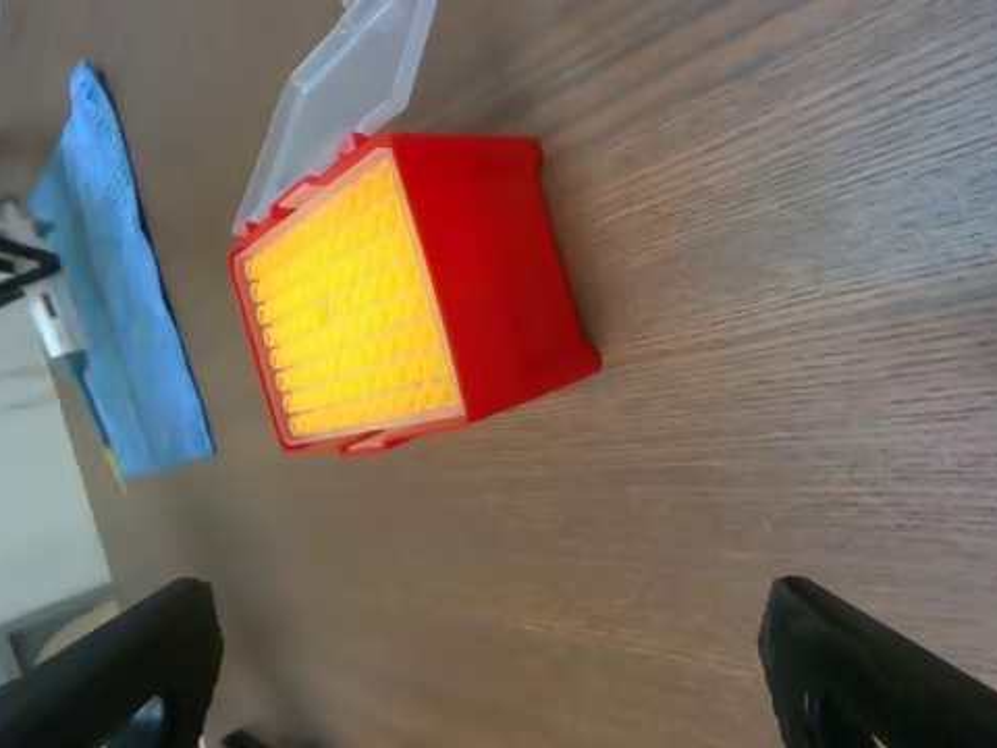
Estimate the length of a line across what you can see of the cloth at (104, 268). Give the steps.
Actual size ≈ 30.2 cm
Edge pixels: (64, 132), (164, 468)
Size in pixels = sqrt((164 - 64)^2 + (468 - 132)^2) = 351 px
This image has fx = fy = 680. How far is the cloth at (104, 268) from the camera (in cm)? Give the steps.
Depth = focal length * actual size / size in pixels = 680 * 30.2 / 351 = 58.5 cm
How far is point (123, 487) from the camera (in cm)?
72.8
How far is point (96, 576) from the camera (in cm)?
153.5
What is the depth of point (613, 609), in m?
0.247
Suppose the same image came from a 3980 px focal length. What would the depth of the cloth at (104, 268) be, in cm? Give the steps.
Depth = focal length * actual size / size in pixels = 3980 * 30.2 / 351 = 342.4 cm
